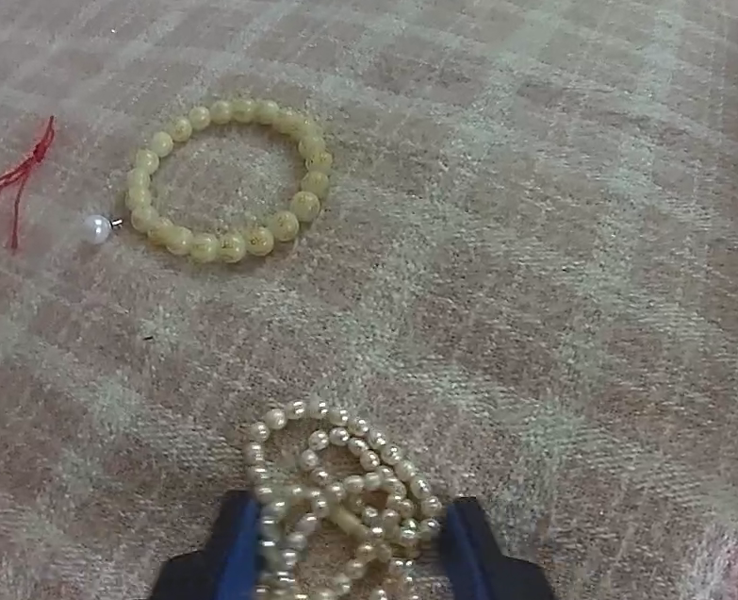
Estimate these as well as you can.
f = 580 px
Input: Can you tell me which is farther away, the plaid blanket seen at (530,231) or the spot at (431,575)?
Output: plaid blanket seen at (530,231)
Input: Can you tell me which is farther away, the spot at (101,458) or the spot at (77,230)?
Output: spot at (77,230)
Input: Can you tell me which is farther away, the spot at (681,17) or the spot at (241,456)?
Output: spot at (681,17)
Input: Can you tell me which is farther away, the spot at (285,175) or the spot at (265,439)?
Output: spot at (285,175)
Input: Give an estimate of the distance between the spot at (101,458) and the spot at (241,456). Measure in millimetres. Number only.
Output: 35
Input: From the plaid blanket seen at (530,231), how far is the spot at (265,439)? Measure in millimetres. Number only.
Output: 85
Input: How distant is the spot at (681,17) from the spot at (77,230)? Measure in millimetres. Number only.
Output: 257
